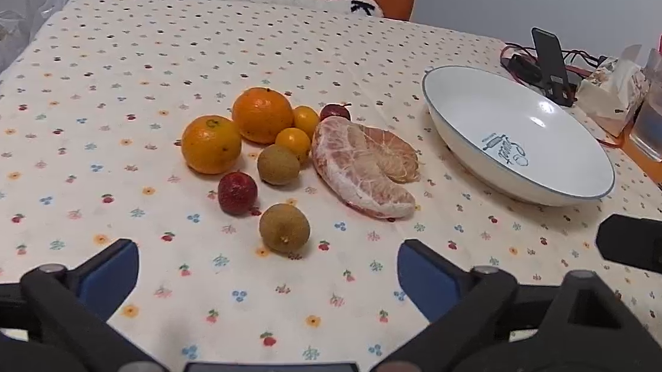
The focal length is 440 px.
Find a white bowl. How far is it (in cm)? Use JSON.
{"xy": [519, 141], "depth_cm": 39.1}
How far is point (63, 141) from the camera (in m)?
0.283
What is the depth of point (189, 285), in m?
0.211
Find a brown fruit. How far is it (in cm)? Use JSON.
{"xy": [282, 226], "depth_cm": 23.2}
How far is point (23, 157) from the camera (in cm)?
26.0
